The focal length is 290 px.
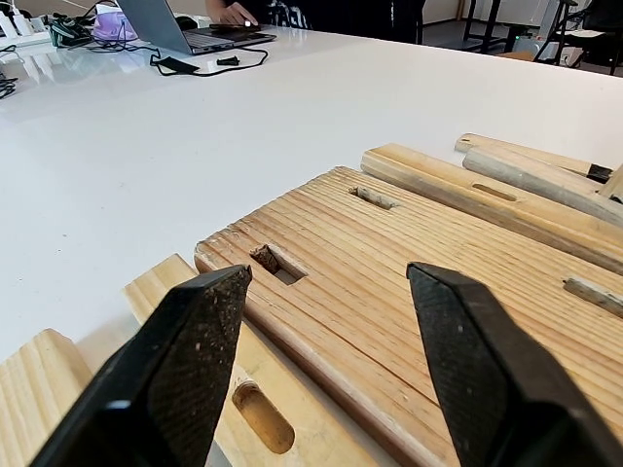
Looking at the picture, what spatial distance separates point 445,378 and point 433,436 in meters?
0.04

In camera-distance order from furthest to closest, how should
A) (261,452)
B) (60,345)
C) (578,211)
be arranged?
(578,211), (60,345), (261,452)

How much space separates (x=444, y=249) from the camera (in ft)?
0.54

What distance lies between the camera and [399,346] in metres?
0.12

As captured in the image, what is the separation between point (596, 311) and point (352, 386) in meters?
0.12

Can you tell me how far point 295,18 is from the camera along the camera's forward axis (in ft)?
2.92

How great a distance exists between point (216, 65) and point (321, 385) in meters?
0.64

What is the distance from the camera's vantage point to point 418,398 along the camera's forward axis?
104 mm

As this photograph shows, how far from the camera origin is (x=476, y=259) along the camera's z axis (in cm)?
15.7

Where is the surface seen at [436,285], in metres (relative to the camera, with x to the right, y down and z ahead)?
(0.031, 0.009, 0.077)

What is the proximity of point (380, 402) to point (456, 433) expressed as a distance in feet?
0.13

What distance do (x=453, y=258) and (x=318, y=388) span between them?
0.315 ft

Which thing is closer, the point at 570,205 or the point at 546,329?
the point at 546,329

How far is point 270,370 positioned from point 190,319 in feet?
0.20

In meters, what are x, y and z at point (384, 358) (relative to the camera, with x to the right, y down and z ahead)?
(0.026, 0.041, 0.115)

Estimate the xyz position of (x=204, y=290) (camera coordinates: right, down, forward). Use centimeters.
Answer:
(-2.8, 0.9, 7.2)

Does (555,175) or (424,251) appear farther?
(555,175)

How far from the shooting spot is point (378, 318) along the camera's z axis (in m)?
0.13

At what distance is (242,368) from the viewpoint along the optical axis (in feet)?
0.38

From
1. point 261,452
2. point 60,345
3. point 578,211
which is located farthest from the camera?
point 578,211

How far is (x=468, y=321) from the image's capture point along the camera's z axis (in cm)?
6.2

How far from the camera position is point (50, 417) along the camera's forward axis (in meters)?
0.11

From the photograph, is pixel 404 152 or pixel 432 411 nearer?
pixel 432 411
